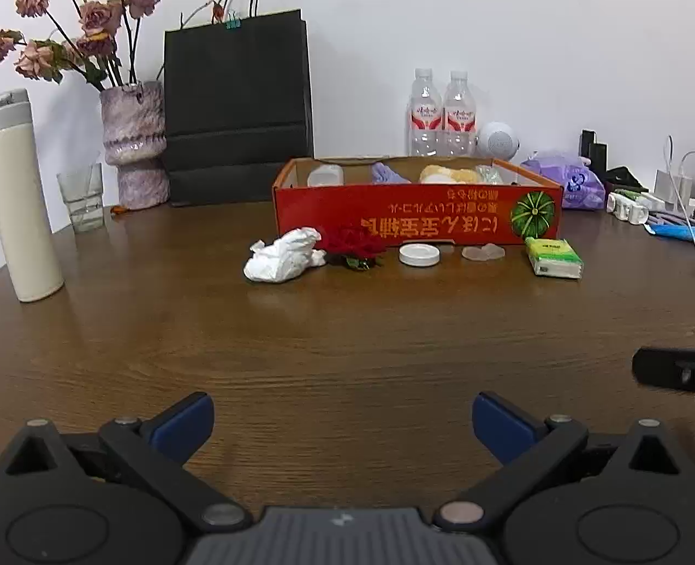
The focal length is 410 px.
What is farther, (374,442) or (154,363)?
(154,363)

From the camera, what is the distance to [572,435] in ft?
0.267

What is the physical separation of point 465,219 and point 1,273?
2.077 ft

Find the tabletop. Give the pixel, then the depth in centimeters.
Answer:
[346,344], 27.4 centimeters

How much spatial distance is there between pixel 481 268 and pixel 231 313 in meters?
0.238

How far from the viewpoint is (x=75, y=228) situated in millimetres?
589

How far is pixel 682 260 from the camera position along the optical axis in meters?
0.409

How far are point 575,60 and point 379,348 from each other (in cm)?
79.4

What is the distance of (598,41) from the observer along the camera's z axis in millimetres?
643

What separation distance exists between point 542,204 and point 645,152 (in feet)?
2.019

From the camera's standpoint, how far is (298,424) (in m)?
0.206

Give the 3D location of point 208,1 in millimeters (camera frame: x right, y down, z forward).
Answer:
(-250, -513, 582)

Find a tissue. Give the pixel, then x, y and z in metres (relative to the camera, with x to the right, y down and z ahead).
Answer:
[284,255], at (-0.055, -0.024, 0.351)

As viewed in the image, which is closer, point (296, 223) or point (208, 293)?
point (208, 293)

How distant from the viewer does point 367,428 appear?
203mm

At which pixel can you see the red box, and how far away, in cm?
(417,216), 42.4 cm

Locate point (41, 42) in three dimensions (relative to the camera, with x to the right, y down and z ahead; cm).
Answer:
(-51.3, -41.1, 45.0)

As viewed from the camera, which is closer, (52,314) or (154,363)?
(154,363)

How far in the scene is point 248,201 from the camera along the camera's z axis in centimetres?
67.4

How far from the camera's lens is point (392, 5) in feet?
2.104
